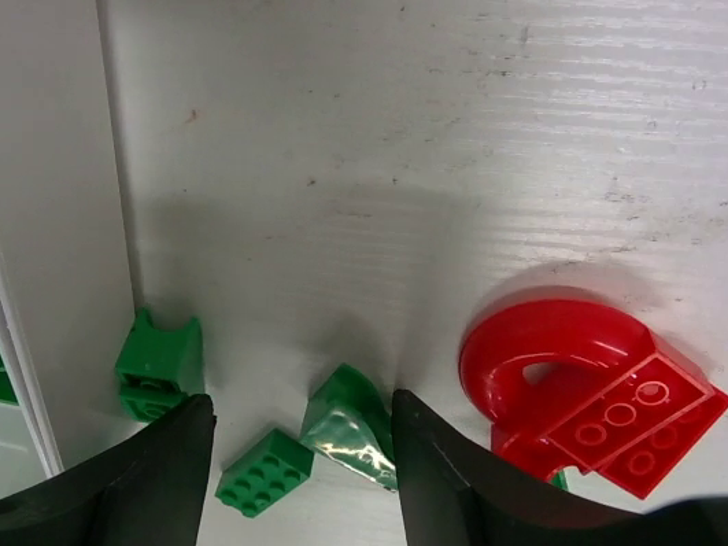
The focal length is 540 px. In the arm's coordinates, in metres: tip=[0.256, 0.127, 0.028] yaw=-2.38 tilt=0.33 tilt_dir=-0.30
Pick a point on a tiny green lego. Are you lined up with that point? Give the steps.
Tiny green lego: at (277, 465)
Spot straight below the gripper: (301, 403)
Error right in the picture ≈ -0.009 m
Error up in the picture ≈ -0.024 m
Picture right, in the arm's axes = (cos(yaw), sin(yaw)) = (cos(-2.38), sin(-2.38)) = (-0.724, -0.690)
Picture up, in the arm's axes = (-sin(yaw), cos(yaw)) = (0.690, -0.724)
Move = error right * picture right + error up * picture up = -0.009 * (-0.724, -0.690) + (-0.024) * (0.690, -0.724) = (-0.010, 0.024) m
Target = tip + move = (0.256, 0.127) + (-0.010, 0.024) = (0.246, 0.151) m
Distance to move = sqrt((-0.010)^2 + 0.024^2) = 0.026 m
Lined up (within 0.02 m)? 0.026 >= 0.02, so no
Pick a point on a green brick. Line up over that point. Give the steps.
Green brick: at (347, 421)
Spot straight below the gripper: (301, 403)
Error right in the picture ≈ 0.013 m
Error up in the picture ≈ 0.005 m, after correcting for the viewing angle (in raw pixels, the point is below the landing spot)
Picture right, in the arm's axes = (cos(yaw), sin(yaw)) = (cos(-2.38), sin(-2.38)) = (-0.724, -0.690)
Picture up, in the arm's axes = (-sin(yaw), cos(yaw)) = (0.690, -0.724)
Move = error right * picture right + error up * picture up = 0.013 * (-0.724, -0.690) + 0.005 * (0.690, -0.724) = (-0.006, -0.013) m
Target = tip + move = (0.256, 0.127) + (-0.006, -0.013) = (0.250, 0.114) m
Distance to move = sqrt((-0.006)^2 + (-0.013)^2) = 0.014 m
Lined up before moving (within 0.02 m)? 0.014 < 0.02, so yes
